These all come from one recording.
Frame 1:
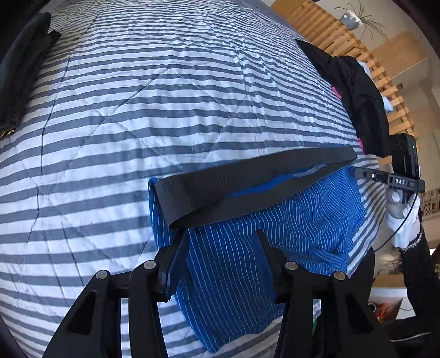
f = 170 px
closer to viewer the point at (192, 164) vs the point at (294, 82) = point at (192, 164)
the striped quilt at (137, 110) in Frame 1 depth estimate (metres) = 0.131
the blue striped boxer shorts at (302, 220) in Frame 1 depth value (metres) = 0.181
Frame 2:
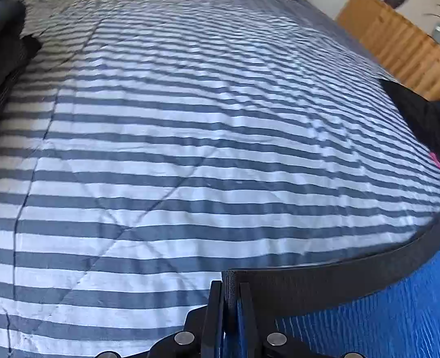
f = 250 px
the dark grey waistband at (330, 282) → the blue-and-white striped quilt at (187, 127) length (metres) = 0.155
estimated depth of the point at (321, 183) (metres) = 0.208
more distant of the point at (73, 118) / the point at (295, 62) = point at (295, 62)
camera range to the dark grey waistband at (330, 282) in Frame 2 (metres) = 0.144
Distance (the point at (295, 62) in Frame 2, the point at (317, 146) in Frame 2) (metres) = 0.193
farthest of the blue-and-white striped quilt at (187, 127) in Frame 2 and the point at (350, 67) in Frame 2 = point at (350, 67) in Frame 2
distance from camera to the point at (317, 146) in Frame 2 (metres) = 0.238
